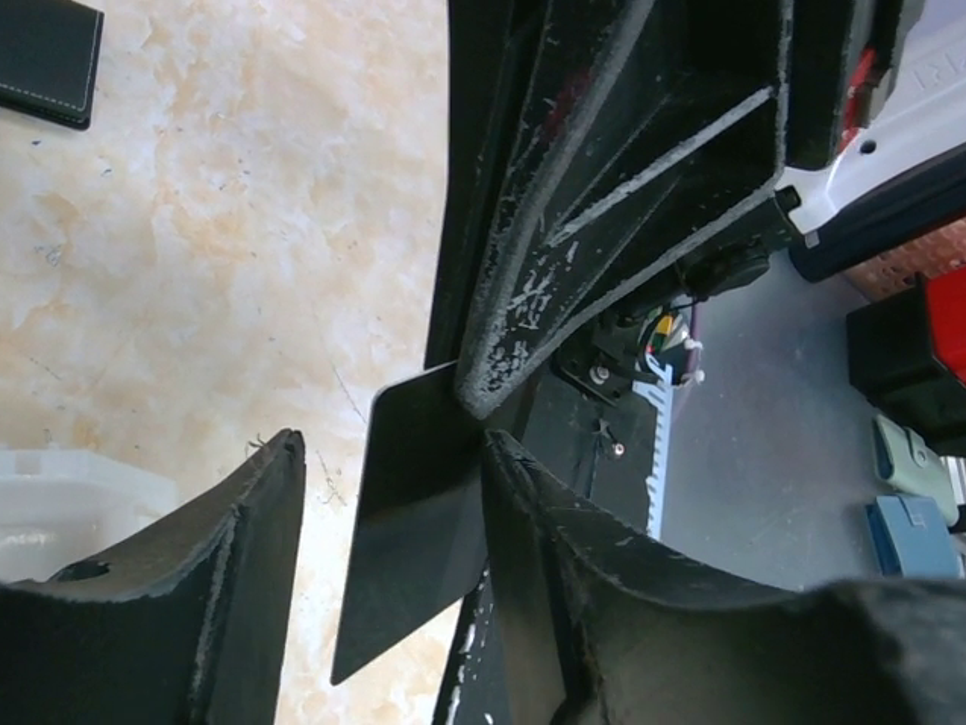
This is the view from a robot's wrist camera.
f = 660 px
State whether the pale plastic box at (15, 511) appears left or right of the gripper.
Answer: left
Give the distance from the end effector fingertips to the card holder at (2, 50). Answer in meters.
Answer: approx. 0.296 m
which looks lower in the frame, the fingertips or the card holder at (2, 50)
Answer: the fingertips
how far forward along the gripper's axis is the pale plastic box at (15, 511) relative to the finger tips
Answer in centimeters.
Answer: approx. 3.9 cm
